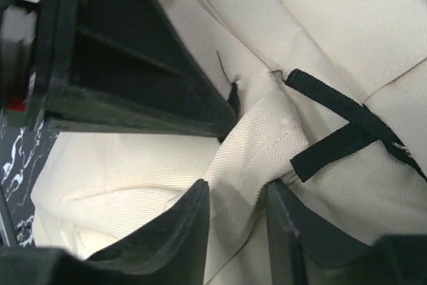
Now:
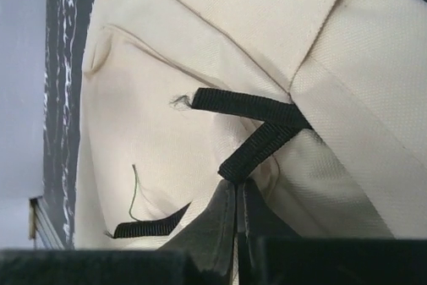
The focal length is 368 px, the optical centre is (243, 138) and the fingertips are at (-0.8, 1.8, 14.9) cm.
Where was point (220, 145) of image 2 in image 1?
[267, 123]
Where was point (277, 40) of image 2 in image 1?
[365, 55]
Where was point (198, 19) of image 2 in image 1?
[278, 4]
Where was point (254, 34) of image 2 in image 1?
[338, 40]
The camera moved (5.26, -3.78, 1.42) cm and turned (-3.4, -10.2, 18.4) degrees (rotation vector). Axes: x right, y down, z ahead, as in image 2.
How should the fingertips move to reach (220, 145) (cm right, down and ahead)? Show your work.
In image 1: (267, 123)
Lens distortion: small
Without the rotation = (267, 123) rotated by (3.4, 10.2, -18.4) degrees = (324, 83)
Disparity in x = 324 - 220 = 104 px
Pixels from centre = 324 - 243 = 81 px
Depth = (focal length * move right - pixels from centre * move ahead) / disparity = (368 * 5.26 - 81 * 1.42) / 104 = (1935.68 - 115.02) / 104 = 1820.66 / 104 = 17.5 cm
Right of the camera = (x - centre x) * depth / focal length = (220 - 243) * 17.5 / 368 = -1.1 cm
Down from the camera = (y - centre y) * depth / focal length = (145 - 138) * 17.5 / 368 = 0.3 cm
Offset = (right, down, depth) - fingertips = (-1.1, 0.3, 17.5) - (-0.8, 1.8, 14.9) = (-0.3, -1.5, 2.6) cm
Between the fingers? no
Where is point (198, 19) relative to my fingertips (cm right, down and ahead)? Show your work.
In image 1: (278, 4)
Lens distortion: small
Without the rotation = (278, 4) rotated by (3.4, 10.2, -18.4) degrees = (296, -40)
Disparity in x = 296 - 198 = 98 px
Pixels from centre = 296 - 243 = 53 px
Depth = (focal length * move right - pixels from centre * move ahead) / disparity = (368 * 5.26 - 53 * 1.42) / 98 = (1935.68 - 75.26) / 98 = 1860.42 / 98 = 19.0 cm
Right of the camera = (x - centre x) * depth / focal length = (198 - 243) * 19.0 / 368 = -2.3 cm
Down from the camera = (y - centre y) * depth / focal length = (19 - 138) * 19.0 / 368 = -6.1 cm
Offset = (right, down, depth) - fingertips = (-2.3, -6.1, 19.0) - (-0.8, 1.8, 14.9) = (-1.5, -7.9, 4.1) cm
Between the fingers? no
